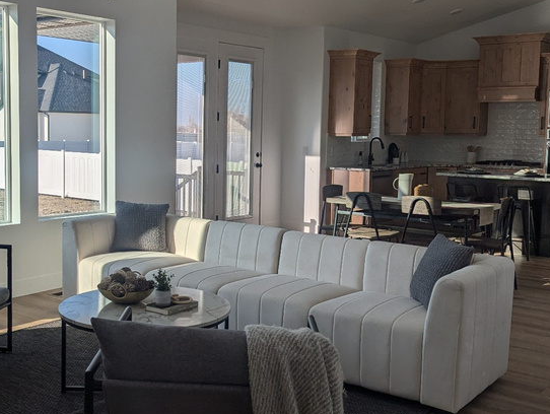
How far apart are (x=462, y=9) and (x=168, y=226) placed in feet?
21.6

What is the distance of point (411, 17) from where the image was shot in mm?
9922

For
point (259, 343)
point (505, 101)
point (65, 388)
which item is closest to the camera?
point (259, 343)

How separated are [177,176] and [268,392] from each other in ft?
19.5

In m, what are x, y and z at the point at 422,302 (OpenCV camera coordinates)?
(0.80, 0.53, 3.96)

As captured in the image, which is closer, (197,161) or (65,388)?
(65,388)

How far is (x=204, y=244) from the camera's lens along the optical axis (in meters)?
5.20

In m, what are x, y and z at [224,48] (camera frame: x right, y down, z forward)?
(-0.63, -1.96, 8.42)

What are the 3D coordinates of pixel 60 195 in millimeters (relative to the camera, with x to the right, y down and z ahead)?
(-1941, -104, 6030)

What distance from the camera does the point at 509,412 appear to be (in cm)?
368

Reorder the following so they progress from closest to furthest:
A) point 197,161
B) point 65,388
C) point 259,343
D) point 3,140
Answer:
point 259,343, point 65,388, point 3,140, point 197,161

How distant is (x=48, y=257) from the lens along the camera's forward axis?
5.84 metres

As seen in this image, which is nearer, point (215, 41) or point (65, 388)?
point (65, 388)

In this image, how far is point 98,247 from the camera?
516 cm

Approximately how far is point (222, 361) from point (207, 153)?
6.26 metres

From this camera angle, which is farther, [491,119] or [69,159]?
[491,119]

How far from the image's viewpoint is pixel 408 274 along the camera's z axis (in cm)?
423

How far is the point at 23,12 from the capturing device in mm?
5448

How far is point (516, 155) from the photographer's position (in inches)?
440

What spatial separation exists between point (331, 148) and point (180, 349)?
7.76 m

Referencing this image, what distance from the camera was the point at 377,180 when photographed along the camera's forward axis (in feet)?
32.1

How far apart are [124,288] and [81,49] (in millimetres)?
3468

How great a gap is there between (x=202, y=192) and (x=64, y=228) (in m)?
3.25
